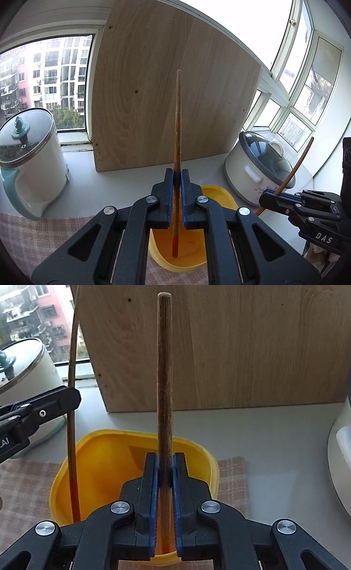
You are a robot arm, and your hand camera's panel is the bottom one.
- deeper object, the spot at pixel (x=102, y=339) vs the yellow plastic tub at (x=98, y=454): spot at pixel (x=102, y=339)
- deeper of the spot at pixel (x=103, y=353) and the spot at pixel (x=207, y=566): spot at pixel (x=103, y=353)
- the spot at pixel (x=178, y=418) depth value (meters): 0.43
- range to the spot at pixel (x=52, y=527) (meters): 0.07
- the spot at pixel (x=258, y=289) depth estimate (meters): 0.29
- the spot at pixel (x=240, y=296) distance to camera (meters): 0.29
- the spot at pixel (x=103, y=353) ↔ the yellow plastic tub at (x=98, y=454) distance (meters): 0.20
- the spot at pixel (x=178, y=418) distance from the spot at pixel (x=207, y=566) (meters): 0.25
